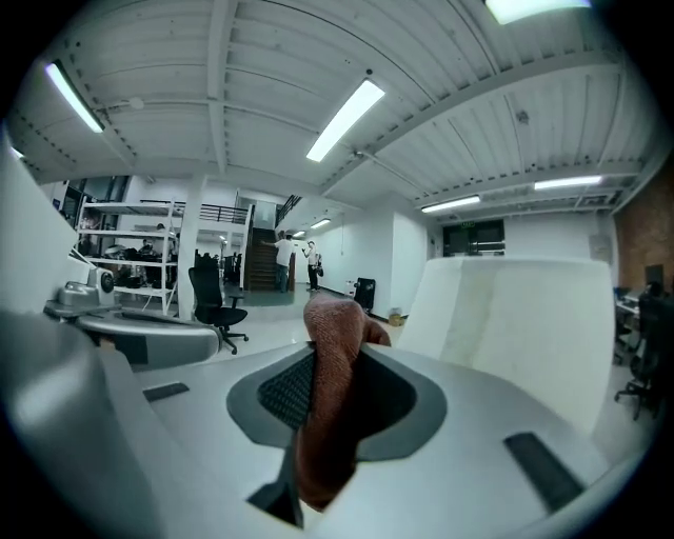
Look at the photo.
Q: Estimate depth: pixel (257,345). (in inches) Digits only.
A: 73.2
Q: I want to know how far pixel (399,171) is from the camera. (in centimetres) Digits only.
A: 241.8
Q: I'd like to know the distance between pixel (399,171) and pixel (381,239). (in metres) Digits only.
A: 1.408
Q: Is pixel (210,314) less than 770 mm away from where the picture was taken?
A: no
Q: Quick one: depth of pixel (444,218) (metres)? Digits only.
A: 3.761
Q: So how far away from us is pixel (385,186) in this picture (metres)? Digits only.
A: 2.964
